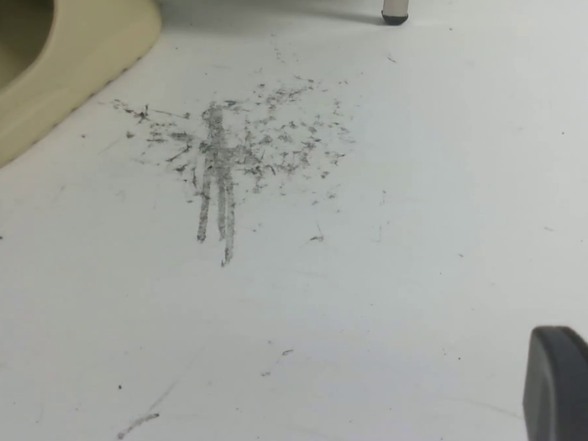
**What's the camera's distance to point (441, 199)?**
Depth: 12.7 inches.

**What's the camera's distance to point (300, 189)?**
Depth: 13.2 inches.

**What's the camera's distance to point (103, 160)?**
Depth: 14.2 inches.

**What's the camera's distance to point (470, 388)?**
Depth: 9.3 inches.

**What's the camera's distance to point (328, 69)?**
Depth: 17.2 inches.

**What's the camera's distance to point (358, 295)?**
Depth: 10.8 inches.

